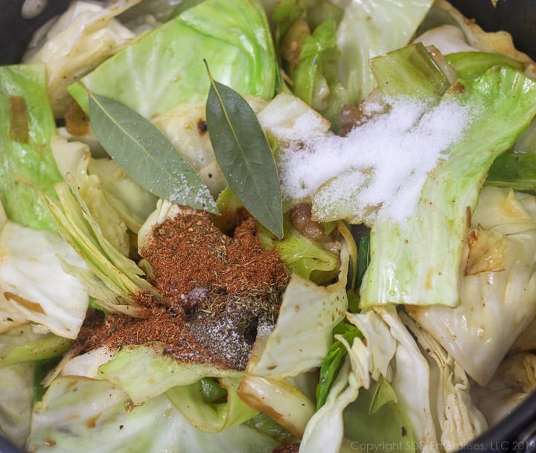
The estimated depth of the white salt pile from the camera is 34.8 centimeters.
Measured from the camera, the dried bay leaf at (x=245, y=156) is 34.9 centimeters away.
The range from the camera to the spice mixture mound is 33.0 centimeters.
Between the spot at pixel (x=254, y=59) and the curled cabbage leaf at (x=295, y=351), the one that comes first in depth is the curled cabbage leaf at (x=295, y=351).
Between the spot at pixel (x=80, y=11) and the spot at pixel (x=150, y=245), the lens is nearest to the spot at pixel (x=150, y=245).
The estimated depth of the spot at pixel (x=199, y=116) from the camera is 37.8 centimeters.
A straight line from the spot at pixel (x=80, y=11) to the white salt pile at (x=370, y=160) would be 16.0 centimeters long.
distance from the spice mixture mound at (x=200, y=293) to the dried bay leaf at (x=245, y=156) is roughly 6.1 centimeters
